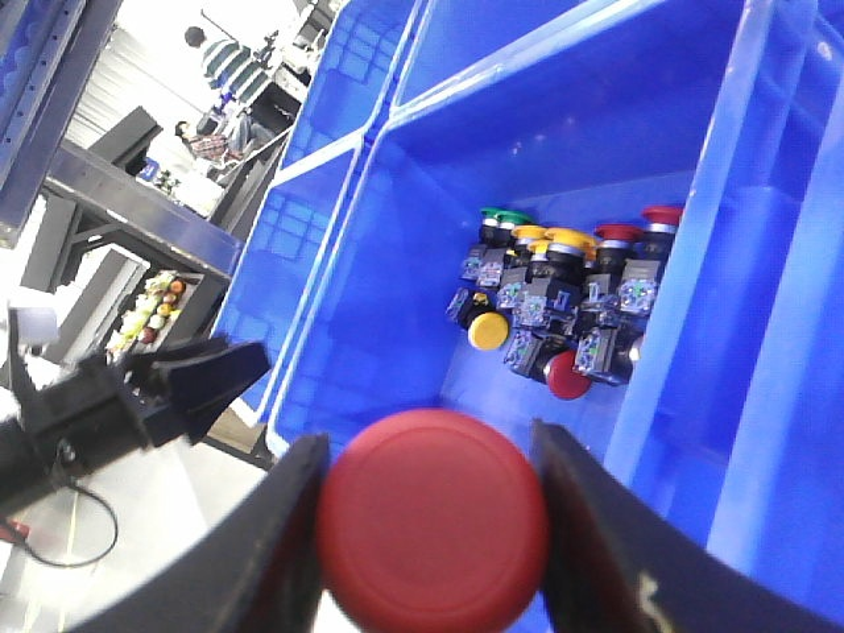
If a grayscale depth render shows close things white and distant things black, which would be whiter, the red button seen at column 431, row 524 or the yellow button seen at column 491, row 329?
(1) the yellow button (2) the red button

2

Using a heat-style depth colormap where near is light and far is dark, would the red button seen at column 431, row 524 or the yellow button seen at column 491, row 329 be the lighter patch? Pick the yellow button seen at column 491, row 329 or the red button seen at column 431, row 524.
(1) the yellow button (2) the red button

2

